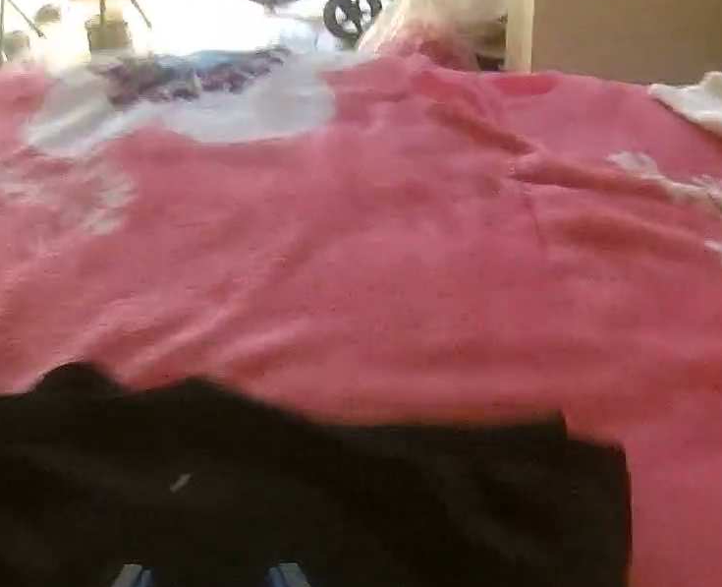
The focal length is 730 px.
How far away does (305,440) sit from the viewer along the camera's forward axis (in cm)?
20.4

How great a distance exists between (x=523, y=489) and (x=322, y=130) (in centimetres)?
23.5

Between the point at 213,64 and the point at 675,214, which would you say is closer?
the point at 675,214

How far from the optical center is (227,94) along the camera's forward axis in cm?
40.2

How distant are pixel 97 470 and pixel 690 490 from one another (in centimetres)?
18.7

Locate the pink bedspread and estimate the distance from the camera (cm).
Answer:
(315, 245), 29.6 cm

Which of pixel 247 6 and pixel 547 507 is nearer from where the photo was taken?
pixel 547 507

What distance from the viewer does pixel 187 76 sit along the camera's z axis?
1.387ft

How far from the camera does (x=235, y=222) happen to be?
0.308 meters

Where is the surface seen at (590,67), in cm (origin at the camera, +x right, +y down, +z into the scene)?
(42.5, -41.4, 124.0)

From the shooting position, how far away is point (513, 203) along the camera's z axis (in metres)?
0.321

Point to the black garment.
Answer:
(256, 508)

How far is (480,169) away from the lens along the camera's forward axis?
1.124ft

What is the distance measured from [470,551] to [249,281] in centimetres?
14.2

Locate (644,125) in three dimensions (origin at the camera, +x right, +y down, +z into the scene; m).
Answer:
(0.164, -0.099, 0.389)

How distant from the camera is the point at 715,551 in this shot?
0.198 meters

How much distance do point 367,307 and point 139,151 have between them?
164mm

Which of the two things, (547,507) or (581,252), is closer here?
(547,507)

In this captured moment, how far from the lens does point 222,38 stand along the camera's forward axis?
5.817 feet
